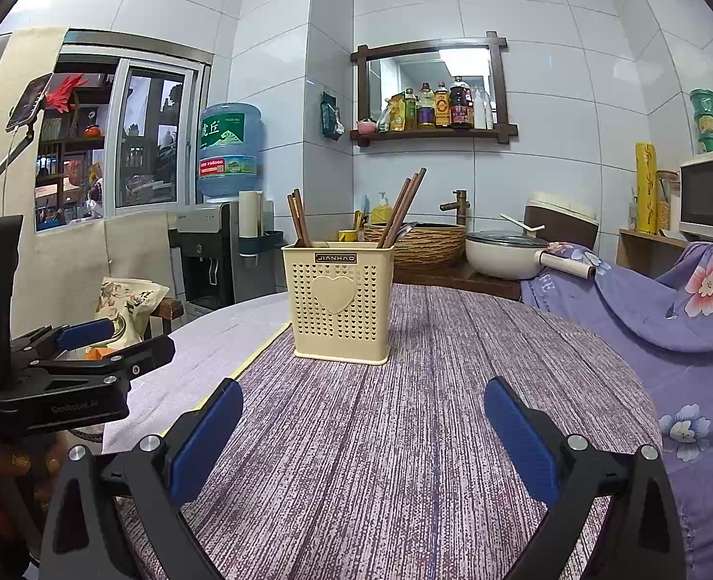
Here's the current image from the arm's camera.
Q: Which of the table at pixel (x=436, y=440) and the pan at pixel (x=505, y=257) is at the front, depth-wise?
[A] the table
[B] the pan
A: A
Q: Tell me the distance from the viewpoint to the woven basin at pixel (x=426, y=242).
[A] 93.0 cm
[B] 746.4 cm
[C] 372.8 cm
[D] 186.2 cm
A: A
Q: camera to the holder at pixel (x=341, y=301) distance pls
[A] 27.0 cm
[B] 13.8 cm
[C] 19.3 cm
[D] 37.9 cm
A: D
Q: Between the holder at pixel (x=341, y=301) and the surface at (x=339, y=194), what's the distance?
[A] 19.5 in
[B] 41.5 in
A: B
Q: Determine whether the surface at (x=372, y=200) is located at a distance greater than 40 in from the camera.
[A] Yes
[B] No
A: A
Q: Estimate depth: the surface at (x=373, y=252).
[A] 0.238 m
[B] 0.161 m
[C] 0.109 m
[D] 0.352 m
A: D
